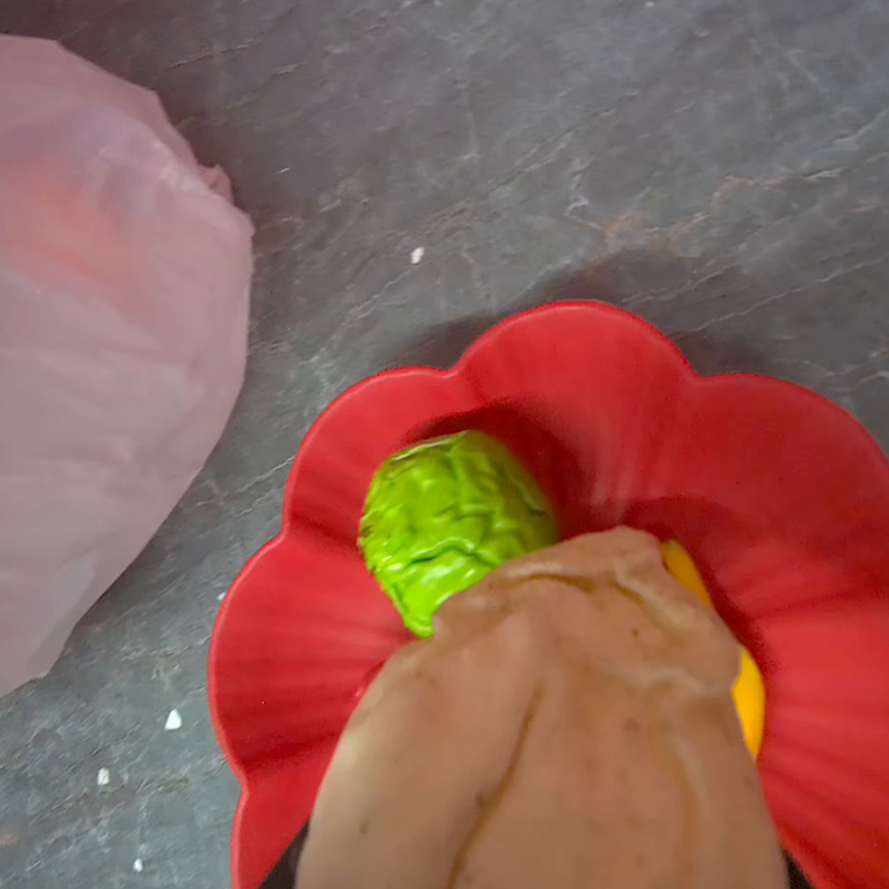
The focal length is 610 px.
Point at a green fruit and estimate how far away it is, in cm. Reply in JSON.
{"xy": [459, 512], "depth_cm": 19.5}
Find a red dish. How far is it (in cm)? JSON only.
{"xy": [734, 463], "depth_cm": 20.8}
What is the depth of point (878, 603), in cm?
17.8
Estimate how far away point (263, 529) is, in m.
0.294
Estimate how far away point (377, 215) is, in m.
0.303
